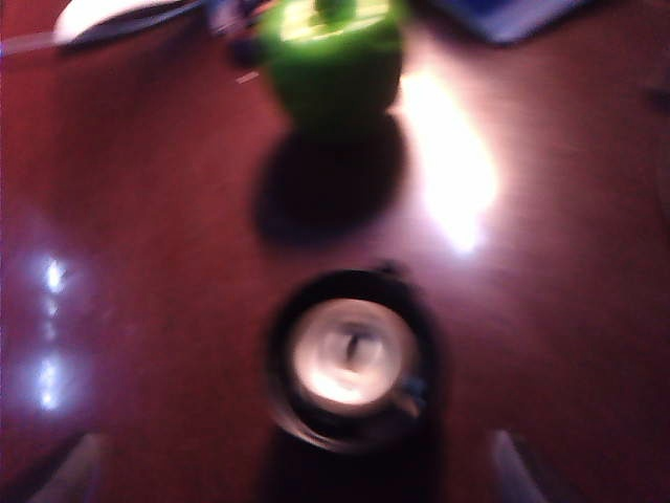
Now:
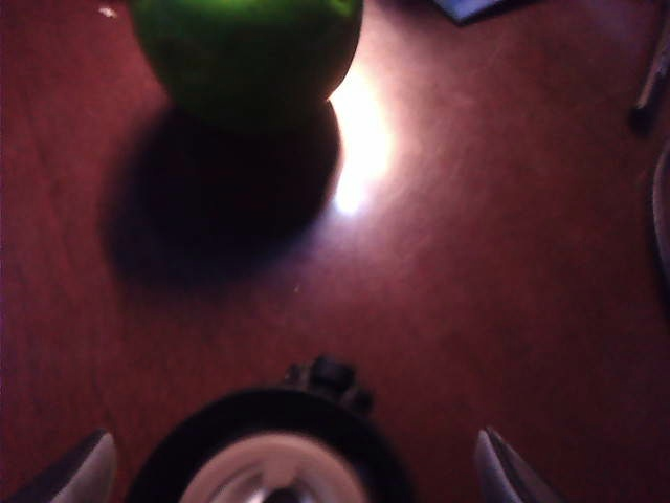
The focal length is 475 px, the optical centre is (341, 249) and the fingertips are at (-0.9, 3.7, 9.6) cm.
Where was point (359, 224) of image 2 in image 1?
[423, 197]
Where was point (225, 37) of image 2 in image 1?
[319, 74]
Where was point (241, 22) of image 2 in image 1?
[326, 66]
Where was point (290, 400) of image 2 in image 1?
[363, 280]
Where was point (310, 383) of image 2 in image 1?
[376, 269]
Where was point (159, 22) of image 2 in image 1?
[279, 74]
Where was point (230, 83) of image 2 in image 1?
[325, 104]
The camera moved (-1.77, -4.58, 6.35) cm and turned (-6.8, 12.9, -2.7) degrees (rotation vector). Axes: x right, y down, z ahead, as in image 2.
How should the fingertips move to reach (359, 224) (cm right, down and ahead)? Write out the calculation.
In image 1: (423, 197)
Lens distortion: small
Corrected for the turn = (423, 197) rotated by (6.8, -12.9, 2.7) degrees = (319, 141)
Disparity in y = 141 − 224 = -83 px
Pixels from centre = 141 − 249 = -108 px
Depth = (focal length × move down − pixels from centre × move ahead) ÷ disparity = (475 × (-4.58) − (-108) × 6.35) ÷ (-83) = (-2175.5 − (-685.8)) ÷ (-83) = -1489.7 ÷ (-83) = 17.9 cm
Right of the camera = (x − centre x) × depth ÷ focal length = (359 − 341) × 17.9 ÷ 475 = 0.7 cm
Down from the camera = (y − centre y) × depth ÷ focal length = (224 − 249) × 17.9 ÷ 475 = -0.9 cm
From the fingertips = (right, down, depth) − fingertips = (0.7, -0.9, 17.9) − (-0.9, 3.7, 9.6) = (1.6, -4.6, 8.3) cm
Between the fingers? no
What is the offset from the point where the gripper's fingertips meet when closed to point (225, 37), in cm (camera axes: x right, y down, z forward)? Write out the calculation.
In image 1: (319, 74)
Lens distortion: small
Corrected for the turn = (319, 74) rotated by (6.8, -12.9, 2.7) degrees = (215, -5)
Disparity in y = -5 − 37 = -42 px
Pixels from centre = -5 − 249 = -254 px
Depth = (focal length × move down − pixels from centre × move ahead) ÷ disparity = (475 × (-4.58) − (-254) × 6.35) ÷ (-42) = (-2175.5 − (-1612.9)) ÷ (-42) = -562.6 ÷ (-42) = 13.4 cm
Right of the camera = (x − centre x) × depth ÷ focal length = (225 − 341) × 13.4 ÷ 475 = -3.3 cm
Down from the camera = (y − centre y) × depth ÷ focal length = (37 − 249) × 13.4 ÷ 475 = -6.0 cm
From the fingertips = (right, down, depth) − fingertips = (-3.3, -6.0, 13.4) − (-0.9, 3.7, 9.6) = (-2.4, -9.7, 3.8) cm
Between the fingers? no
